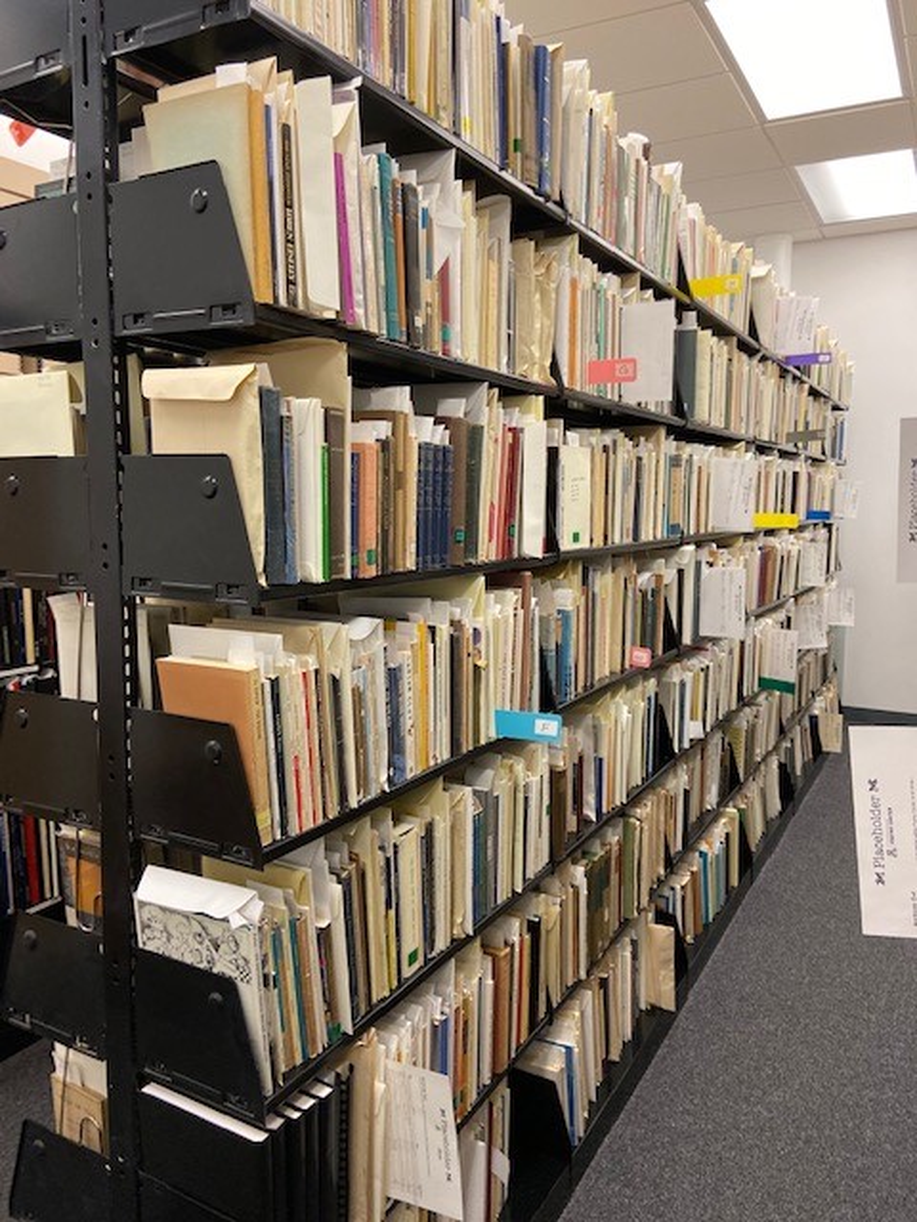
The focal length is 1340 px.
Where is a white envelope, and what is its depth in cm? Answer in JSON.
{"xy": [318, 197], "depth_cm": 168.5}
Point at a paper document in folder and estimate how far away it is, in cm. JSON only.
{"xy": [648, 350], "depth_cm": 265.5}
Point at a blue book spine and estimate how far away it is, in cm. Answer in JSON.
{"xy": [274, 487], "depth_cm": 166.6}
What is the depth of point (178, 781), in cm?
171.0
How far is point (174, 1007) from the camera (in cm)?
174.2
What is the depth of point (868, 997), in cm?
324.3
